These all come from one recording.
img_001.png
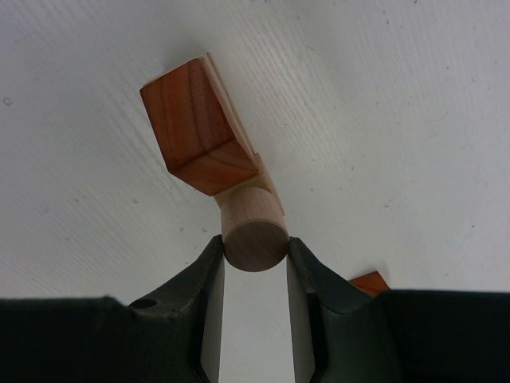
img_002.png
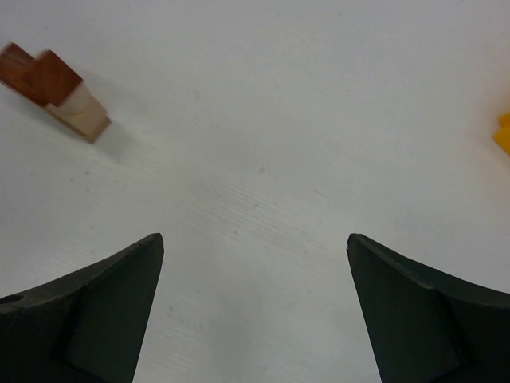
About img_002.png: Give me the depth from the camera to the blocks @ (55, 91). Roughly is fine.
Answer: 23 cm
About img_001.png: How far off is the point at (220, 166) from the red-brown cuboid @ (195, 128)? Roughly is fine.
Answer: 2 cm
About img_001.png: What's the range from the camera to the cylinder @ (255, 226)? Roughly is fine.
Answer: 13 cm
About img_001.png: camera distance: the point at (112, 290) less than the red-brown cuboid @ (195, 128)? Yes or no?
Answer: no
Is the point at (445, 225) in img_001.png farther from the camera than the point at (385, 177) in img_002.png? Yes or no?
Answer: no
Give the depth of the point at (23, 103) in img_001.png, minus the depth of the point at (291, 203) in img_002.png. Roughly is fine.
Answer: -14 cm
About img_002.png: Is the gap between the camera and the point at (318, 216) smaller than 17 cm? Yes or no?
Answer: no
